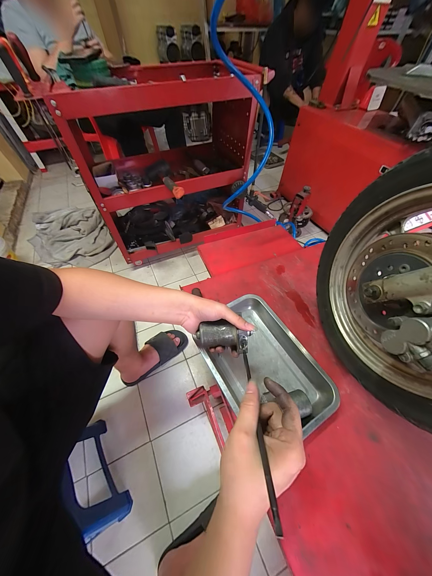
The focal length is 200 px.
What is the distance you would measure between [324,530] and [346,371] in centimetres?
28.0

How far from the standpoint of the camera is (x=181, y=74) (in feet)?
2.652

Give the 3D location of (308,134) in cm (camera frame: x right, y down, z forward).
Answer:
(56.2, -93.3, 120.3)

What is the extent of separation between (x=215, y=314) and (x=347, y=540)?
0.423 metres

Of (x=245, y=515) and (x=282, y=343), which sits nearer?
(x=245, y=515)

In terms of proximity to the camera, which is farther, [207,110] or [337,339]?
[207,110]

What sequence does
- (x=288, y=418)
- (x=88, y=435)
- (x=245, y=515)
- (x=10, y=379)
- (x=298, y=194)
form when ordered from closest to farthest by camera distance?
(x=245, y=515), (x=288, y=418), (x=10, y=379), (x=88, y=435), (x=298, y=194)

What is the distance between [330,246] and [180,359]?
660mm

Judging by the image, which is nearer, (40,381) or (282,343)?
(40,381)

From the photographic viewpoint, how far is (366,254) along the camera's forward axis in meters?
0.372

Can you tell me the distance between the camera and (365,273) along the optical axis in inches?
14.58

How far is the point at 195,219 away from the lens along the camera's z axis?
118.3cm

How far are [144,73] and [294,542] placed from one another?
1404 mm

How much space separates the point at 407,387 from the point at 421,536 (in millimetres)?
241

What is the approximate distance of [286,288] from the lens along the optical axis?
614 mm

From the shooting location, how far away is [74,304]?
33.3 centimetres

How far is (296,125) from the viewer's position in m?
1.181

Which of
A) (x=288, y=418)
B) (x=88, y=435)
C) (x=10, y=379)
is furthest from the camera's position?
(x=88, y=435)

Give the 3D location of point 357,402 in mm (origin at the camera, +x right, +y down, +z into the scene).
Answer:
(312, 253, 437)

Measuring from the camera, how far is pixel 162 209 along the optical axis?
124.3cm

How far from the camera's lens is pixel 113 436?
0.659 m

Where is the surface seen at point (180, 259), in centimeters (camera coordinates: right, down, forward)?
(-20.3, -16.6, 114.2)

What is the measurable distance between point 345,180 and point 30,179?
2400 millimetres
